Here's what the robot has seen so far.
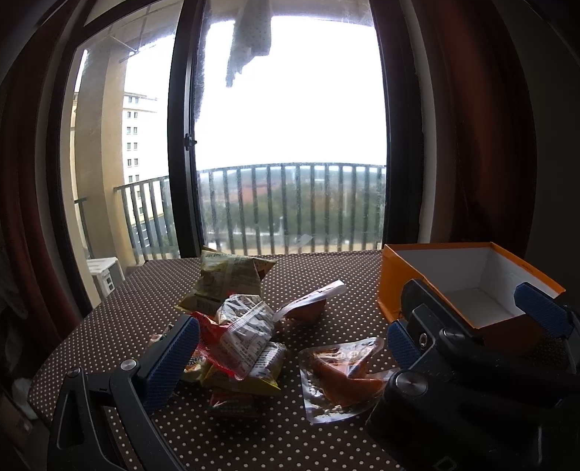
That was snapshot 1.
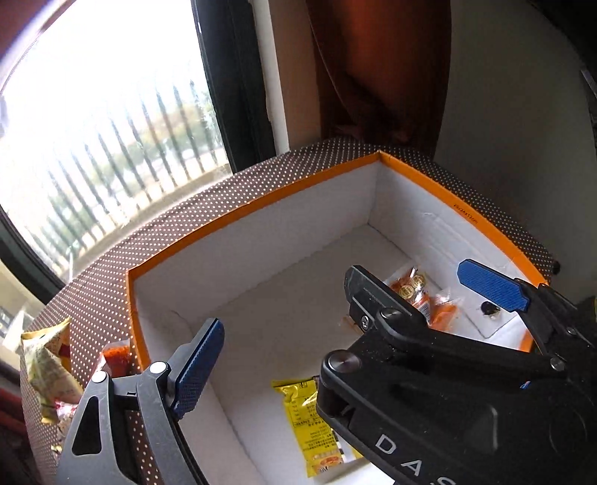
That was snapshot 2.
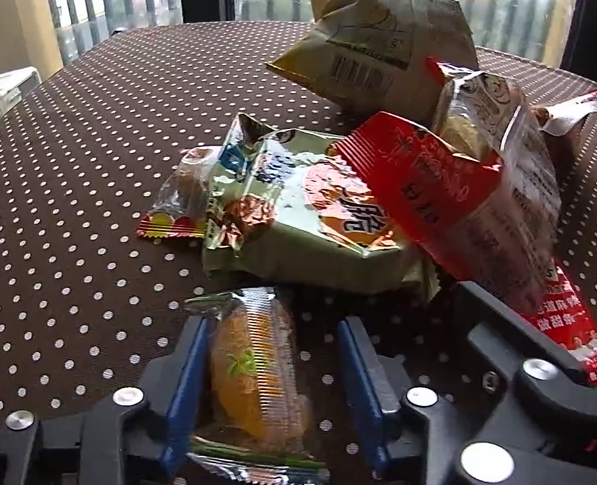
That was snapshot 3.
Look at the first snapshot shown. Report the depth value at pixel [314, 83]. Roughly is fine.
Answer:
663 mm
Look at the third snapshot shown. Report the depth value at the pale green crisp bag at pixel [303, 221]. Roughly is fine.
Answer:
134 mm
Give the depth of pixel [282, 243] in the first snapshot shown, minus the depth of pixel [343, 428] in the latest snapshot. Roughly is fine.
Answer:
740 mm
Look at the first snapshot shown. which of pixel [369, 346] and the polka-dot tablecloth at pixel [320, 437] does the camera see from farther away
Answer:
pixel [369, 346]
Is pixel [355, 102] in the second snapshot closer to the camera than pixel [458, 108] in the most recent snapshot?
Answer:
no
